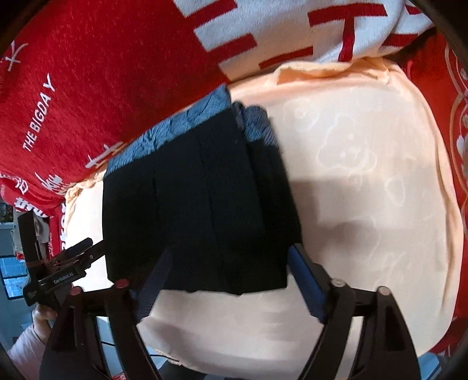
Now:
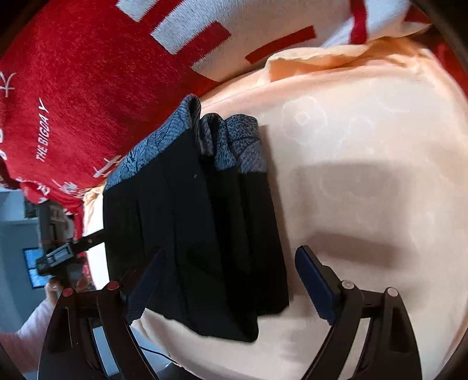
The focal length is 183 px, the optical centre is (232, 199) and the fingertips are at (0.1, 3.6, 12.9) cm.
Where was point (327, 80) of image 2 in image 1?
[319, 86]
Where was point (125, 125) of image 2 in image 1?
[139, 110]
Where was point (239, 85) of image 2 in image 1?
[248, 85]
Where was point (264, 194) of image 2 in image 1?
[278, 165]
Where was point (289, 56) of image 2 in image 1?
[295, 67]
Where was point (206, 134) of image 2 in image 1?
[238, 114]
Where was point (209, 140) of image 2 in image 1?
[240, 119]
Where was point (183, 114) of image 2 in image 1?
[224, 96]
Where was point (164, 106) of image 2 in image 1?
[183, 95]
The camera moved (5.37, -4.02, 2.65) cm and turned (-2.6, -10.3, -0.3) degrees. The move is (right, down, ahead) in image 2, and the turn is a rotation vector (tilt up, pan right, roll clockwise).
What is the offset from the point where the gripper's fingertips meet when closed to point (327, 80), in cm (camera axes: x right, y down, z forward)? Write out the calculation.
In image 1: (319, 86)
Lens distortion: too large to triangulate
Depth ≈ 12.3 cm
Right of the camera ≈ 8.6 cm
Down from the camera ≈ -10.8 cm
Offset = (right, down, depth) − fingertips = (8.6, -10.8, 12.3) − (0.1, 3.6, 12.9) = (8.5, -14.4, -0.6) cm
Between the fingers? no
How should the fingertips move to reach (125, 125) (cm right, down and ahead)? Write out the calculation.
In image 1: (139, 110)
Lens distortion: large, but it mostly cancels out here
With the camera's turn undone = (139, 110) rotated by (2.6, 10.3, 0.3) degrees = (176, 106)
Disparity in x = 176 − 125 = 51 px
Pixels from centre = 176 − 232 = -56 px
Depth = (focal length × move right − pixels from centre × move ahead) ÷ disparity = (183 × 5.37 − (-56) × 2.65) ÷ 51 = (982.71 − (-148.4)) ÷ 51 = 1131.11 ÷ 51 = 22.2 cm
Right of the camera ≈ -15.9 cm
Down from the camera ≈ -11.0 cm
Offset = (right, down, depth) − fingertips = (-15.9, -11.0, 22.2) − (0.1, 3.6, 12.9) = (-16.0, -14.6, 9.3) cm
Between the fingers? no
